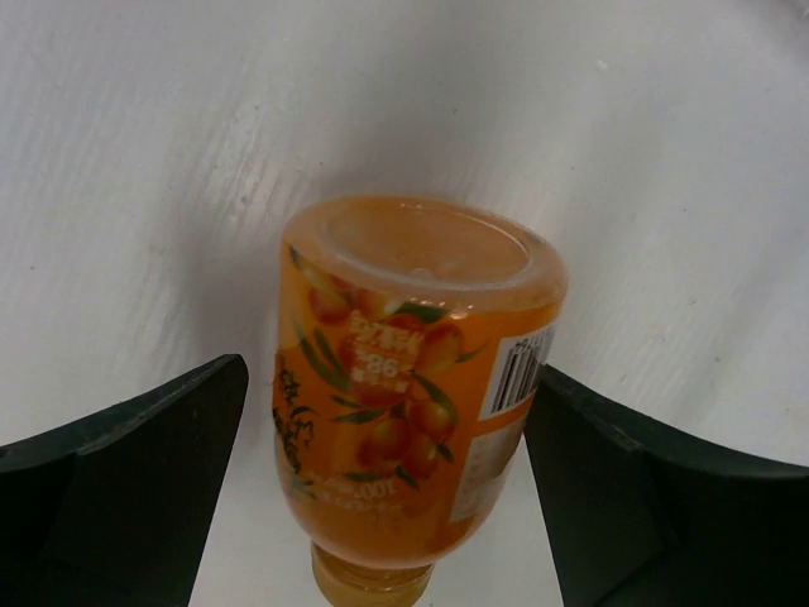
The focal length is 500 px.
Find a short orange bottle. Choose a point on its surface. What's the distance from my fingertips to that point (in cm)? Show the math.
Where the fingertips would meet: pixel (381, 367), depth ≈ 14.9 cm
Short orange bottle: pixel (405, 378), depth ≈ 9.6 cm
Ahead = object depth − fingertip depth = 9.6 − 14.9 = -5.3 cm
Right of the fingertips ≈ 0.7 cm
Down from the fingertips ≈ -0.4 cm
Total distance = √(ahead² + right² + down²) = √((-5.3)² + 0.7² + (-0.4)²) = 5.4 cm
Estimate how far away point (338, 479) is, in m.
0.107
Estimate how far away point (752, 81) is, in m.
0.152
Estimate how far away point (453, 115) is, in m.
0.142
